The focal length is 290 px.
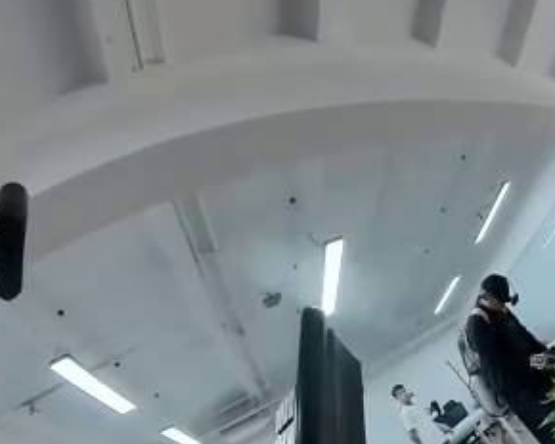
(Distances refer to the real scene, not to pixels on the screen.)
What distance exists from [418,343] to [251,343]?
13.222 feet

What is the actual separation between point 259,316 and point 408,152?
2.954 metres

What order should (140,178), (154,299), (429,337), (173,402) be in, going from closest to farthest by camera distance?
(140,178) < (154,299) < (173,402) < (429,337)

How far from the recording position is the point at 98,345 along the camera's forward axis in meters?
2.760

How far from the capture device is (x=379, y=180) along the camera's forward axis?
3.575 meters

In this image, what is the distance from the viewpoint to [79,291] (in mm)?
2441

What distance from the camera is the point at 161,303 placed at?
9.541 feet

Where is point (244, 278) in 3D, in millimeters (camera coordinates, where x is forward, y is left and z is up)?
(3490, 413, -660)

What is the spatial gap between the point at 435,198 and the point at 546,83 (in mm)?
2211

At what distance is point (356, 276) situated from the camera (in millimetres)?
4437

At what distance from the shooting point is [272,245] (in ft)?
11.272

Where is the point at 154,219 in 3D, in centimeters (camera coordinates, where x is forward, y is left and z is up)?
(244.5, 101.7, 5.6)

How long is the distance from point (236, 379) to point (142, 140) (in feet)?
13.879

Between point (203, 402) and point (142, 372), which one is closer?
point (142, 372)

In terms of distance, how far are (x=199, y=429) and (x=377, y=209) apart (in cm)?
479.7

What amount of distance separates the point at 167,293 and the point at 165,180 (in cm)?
222.5

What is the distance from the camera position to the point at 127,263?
2.547m

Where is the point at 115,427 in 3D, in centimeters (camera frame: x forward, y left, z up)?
(339.1, 256.7, -277.9)

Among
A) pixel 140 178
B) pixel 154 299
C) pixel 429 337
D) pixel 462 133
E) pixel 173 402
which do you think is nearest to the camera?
pixel 140 178

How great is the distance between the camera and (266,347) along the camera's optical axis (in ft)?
14.720

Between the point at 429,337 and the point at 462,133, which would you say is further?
the point at 429,337

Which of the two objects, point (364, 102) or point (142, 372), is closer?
point (364, 102)

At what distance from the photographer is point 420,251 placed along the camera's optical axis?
485.5 cm
